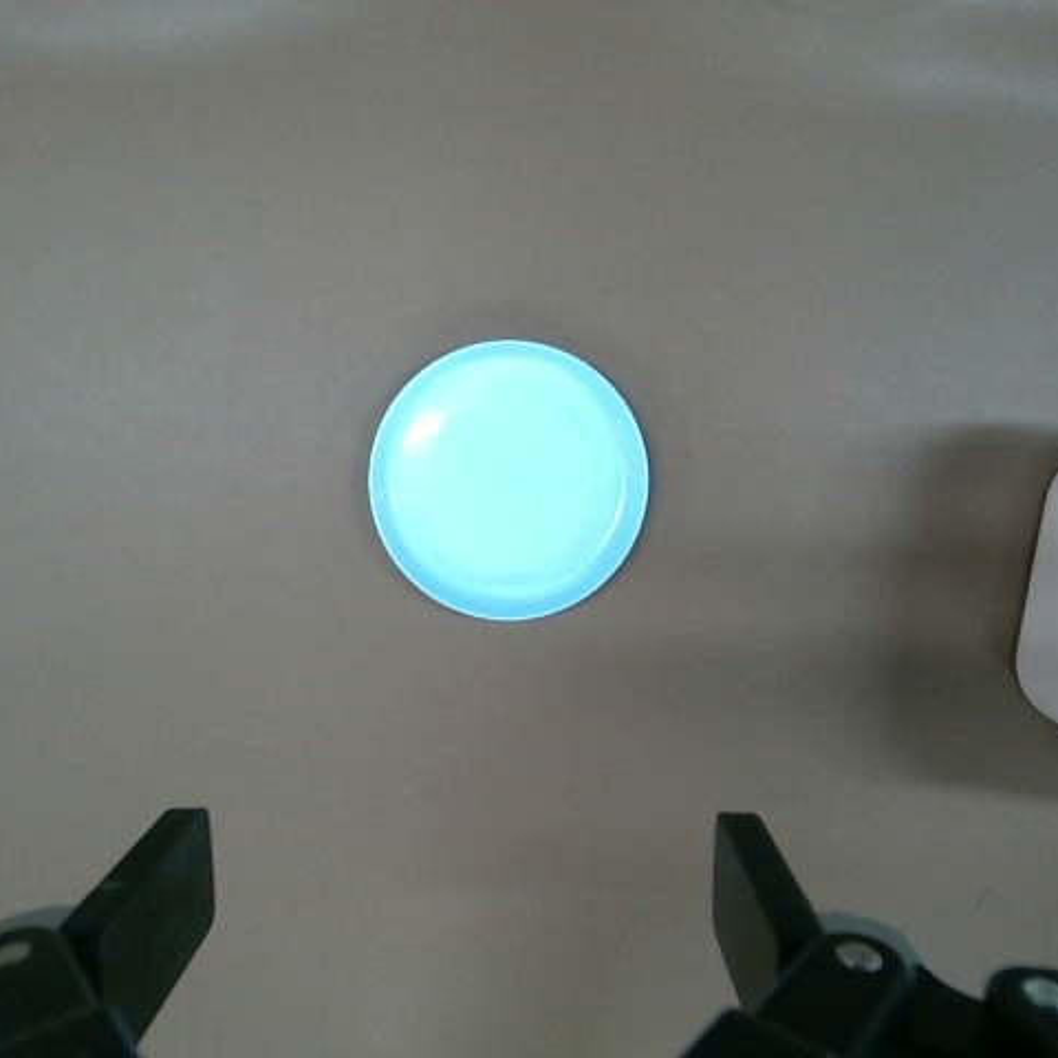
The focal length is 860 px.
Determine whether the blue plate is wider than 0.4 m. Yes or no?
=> No.
